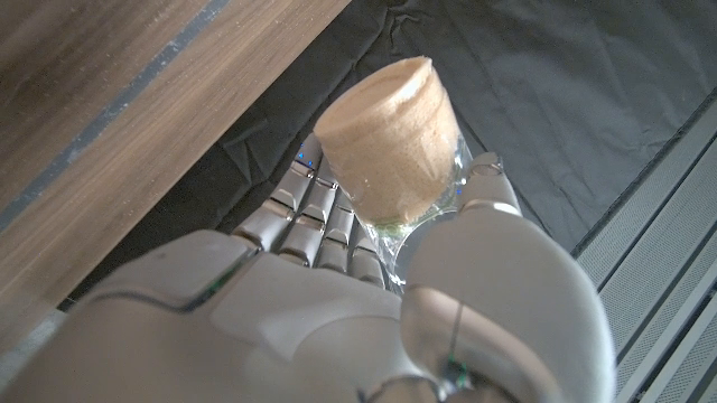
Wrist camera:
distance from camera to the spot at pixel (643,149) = 0.70 meters
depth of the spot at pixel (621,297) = 1.12 meters
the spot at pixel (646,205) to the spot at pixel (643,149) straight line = 0.69 meters
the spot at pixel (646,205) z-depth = 1.15 meters
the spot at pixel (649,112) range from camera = 0.69 meters
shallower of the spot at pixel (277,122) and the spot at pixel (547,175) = the spot at pixel (277,122)
